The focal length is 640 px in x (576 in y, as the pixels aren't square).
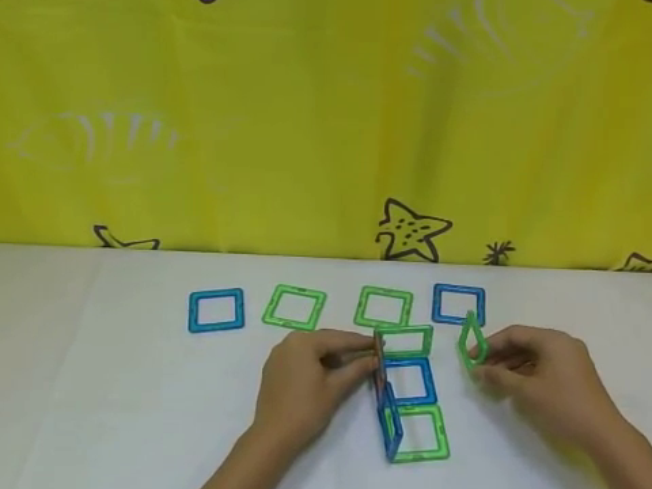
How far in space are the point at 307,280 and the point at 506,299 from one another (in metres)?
0.214

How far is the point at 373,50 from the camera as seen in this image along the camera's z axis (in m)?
0.512

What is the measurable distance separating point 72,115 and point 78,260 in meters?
0.218

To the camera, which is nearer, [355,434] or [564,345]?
[564,345]

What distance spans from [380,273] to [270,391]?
20.8cm

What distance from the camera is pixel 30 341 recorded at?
648 mm

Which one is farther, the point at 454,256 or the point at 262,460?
the point at 454,256

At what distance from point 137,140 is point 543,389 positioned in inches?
17.06

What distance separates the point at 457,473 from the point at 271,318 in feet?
0.793

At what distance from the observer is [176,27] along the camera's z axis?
0.511 m

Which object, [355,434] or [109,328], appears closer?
[355,434]

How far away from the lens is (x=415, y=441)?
559mm

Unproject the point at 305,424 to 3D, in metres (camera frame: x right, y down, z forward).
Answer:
(-0.016, 0.160, 0.523)

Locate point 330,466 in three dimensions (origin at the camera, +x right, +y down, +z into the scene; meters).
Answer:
(0.005, 0.207, 0.546)

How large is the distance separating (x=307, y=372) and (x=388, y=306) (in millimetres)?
155

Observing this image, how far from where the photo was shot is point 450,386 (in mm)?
594

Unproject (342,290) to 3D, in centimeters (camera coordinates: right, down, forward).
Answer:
(1.8, 5.5, 68.3)

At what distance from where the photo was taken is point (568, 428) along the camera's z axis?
0.476 metres

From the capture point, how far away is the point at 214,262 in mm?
724

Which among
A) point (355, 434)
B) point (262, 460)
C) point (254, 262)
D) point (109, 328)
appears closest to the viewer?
point (262, 460)

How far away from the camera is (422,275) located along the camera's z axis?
70.2 cm

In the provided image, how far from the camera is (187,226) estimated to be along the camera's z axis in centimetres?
70.9

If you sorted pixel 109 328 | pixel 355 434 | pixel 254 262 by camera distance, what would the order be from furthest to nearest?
pixel 254 262, pixel 109 328, pixel 355 434
